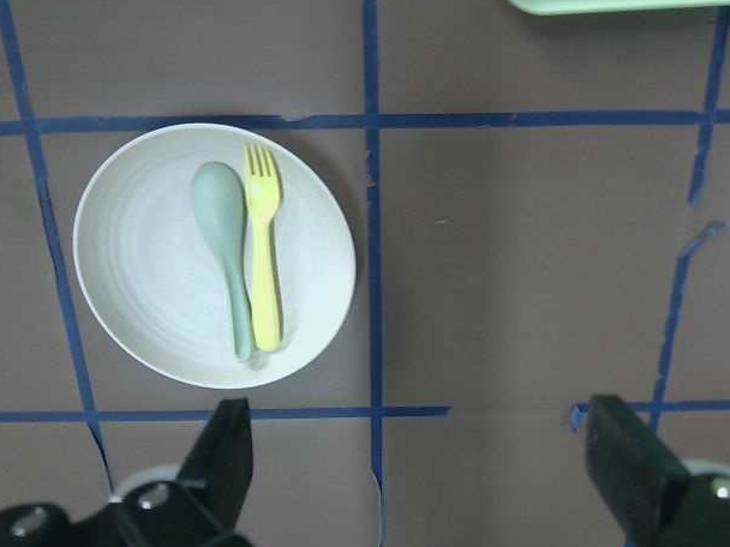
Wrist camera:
(1) If you measured from the camera, would point (514, 340) or point (635, 101) be closer?
Solution: Point (635, 101).
(2) Between the plate located at (141, 288) and point (16, 212), what's the distance? No need to be exact.
Solution: 10 cm.
(3) What's the z-distance of point (149, 470) from the camera? No need to be exact.
Solution: 49 cm.
(4) The plate located at (141, 288): less than 90 cm from camera?
Solution: Yes.
(5) How much distance separates the camera from point (16, 212)? No need to be exact.
Solution: 42 cm.
(6) how far away is point (628, 350) from the camera in this shot
No need to be exact.
Solution: 46 cm.
(7) How far off is point (137, 366) from whoever took this picture? No need to be exact.
Solution: 46 cm.
(8) What depth does the camera see point (489, 367) at? No need to be exact.
Solution: 46 cm.
